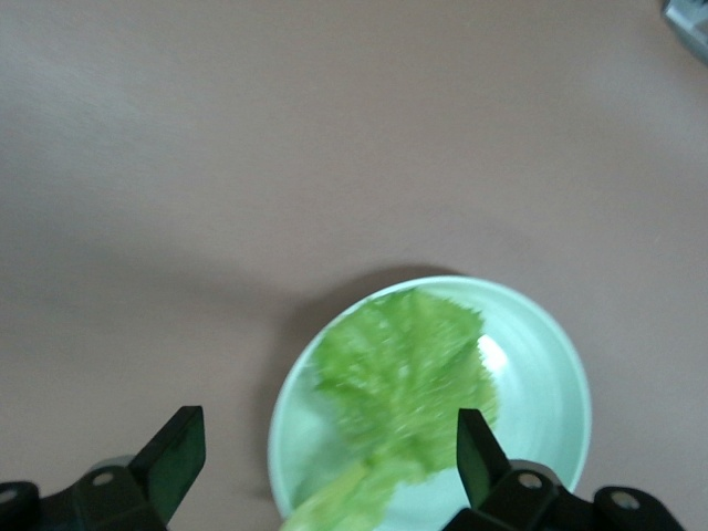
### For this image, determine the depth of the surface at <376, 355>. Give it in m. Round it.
~0.24 m

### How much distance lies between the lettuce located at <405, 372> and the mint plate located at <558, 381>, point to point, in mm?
~100 mm

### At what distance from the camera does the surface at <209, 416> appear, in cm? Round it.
~26 cm

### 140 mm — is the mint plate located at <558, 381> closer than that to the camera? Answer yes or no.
no

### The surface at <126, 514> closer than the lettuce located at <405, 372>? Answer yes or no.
yes

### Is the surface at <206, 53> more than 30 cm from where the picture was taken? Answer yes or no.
no

